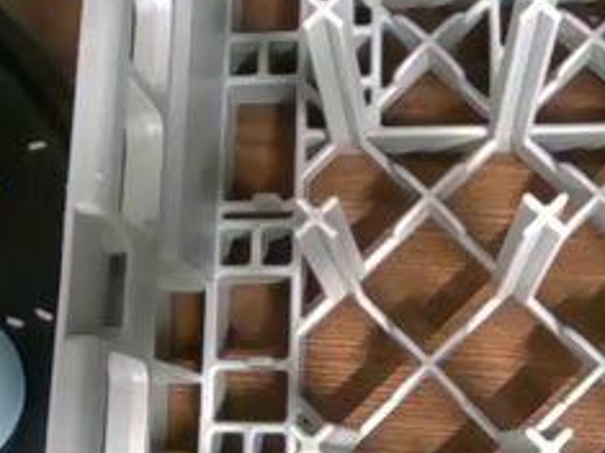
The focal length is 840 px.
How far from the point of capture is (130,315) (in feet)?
0.709

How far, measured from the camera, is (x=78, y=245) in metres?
0.201

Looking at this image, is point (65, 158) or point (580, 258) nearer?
point (580, 258)

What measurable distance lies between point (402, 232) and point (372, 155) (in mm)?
30

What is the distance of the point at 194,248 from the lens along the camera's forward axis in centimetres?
26.2

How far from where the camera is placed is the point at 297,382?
26.5cm

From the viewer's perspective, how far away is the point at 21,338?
299mm

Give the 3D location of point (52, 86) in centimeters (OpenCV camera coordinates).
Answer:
(-8.9, -5.0, 30.9)

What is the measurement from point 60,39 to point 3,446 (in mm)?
155

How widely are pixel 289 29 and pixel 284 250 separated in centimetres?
8.4

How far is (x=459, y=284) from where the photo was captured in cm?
28.3

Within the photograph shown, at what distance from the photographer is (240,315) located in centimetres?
28.4

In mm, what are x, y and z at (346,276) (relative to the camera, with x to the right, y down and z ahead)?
(13, 15, 241)

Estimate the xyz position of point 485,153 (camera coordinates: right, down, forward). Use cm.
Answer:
(6.0, -2.4, 27.6)

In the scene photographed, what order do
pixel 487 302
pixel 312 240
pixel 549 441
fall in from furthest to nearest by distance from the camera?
pixel 487 302 > pixel 549 441 > pixel 312 240

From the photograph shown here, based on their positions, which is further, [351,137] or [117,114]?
[351,137]

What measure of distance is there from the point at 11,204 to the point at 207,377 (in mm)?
105

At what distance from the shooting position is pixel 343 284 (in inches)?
9.96

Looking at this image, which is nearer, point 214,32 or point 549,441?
point 549,441

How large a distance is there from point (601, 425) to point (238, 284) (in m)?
0.129

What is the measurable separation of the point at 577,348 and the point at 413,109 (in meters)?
0.099

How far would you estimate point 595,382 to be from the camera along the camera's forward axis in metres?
0.267

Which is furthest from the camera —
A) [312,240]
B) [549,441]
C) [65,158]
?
[65,158]
